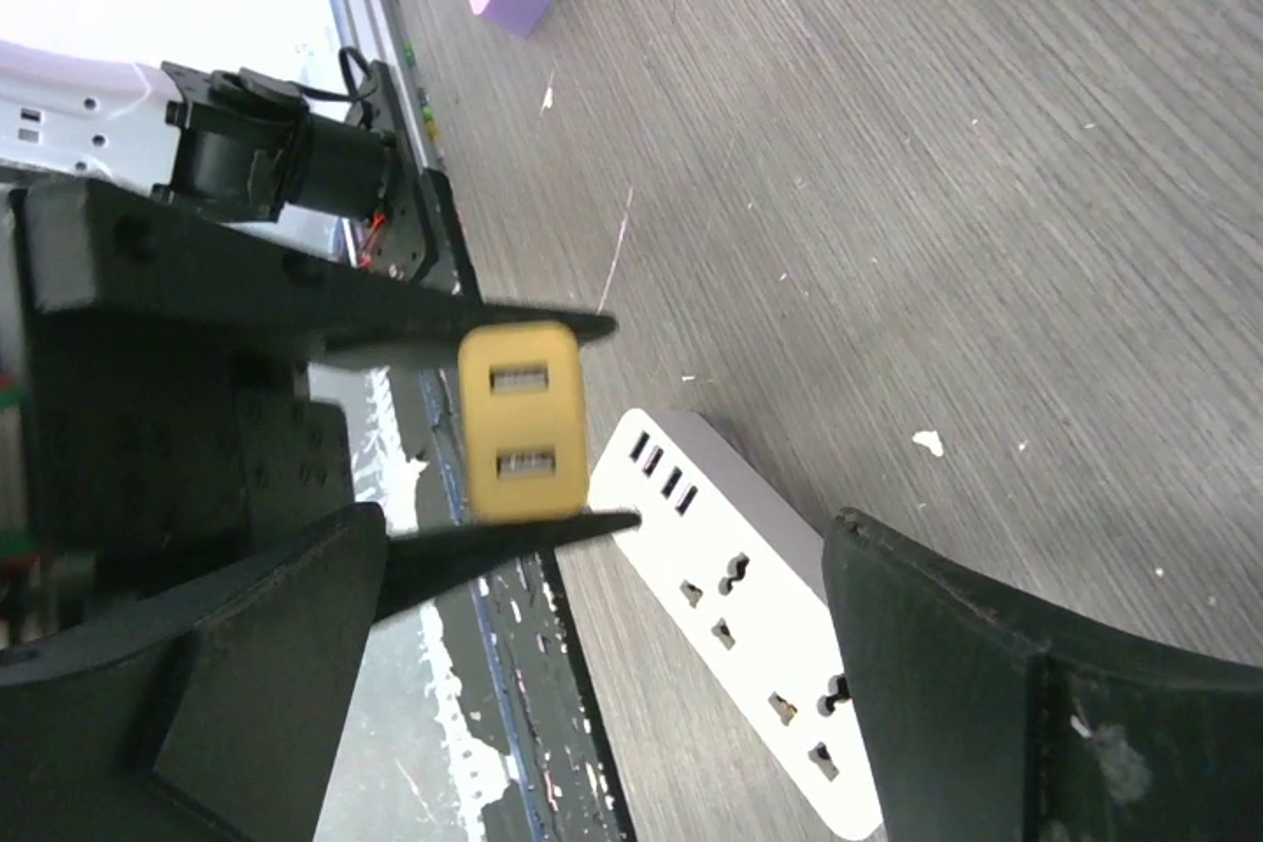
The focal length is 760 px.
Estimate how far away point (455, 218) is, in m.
0.487
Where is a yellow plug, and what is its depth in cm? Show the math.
Pixel: (516, 358)
Edge pixels: (516, 325), (531, 518)
Apparent span = sqrt((531 - 516)**2 + (518 - 325)**2) = 194 px
Real span ~ 4.1 cm
Depth = focal length * real span / apparent span = 760 * 4.1 / 194 = 16.1 cm
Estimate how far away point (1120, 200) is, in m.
0.196
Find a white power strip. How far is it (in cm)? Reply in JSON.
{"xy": [723, 548], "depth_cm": 25.1}
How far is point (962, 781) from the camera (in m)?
0.090
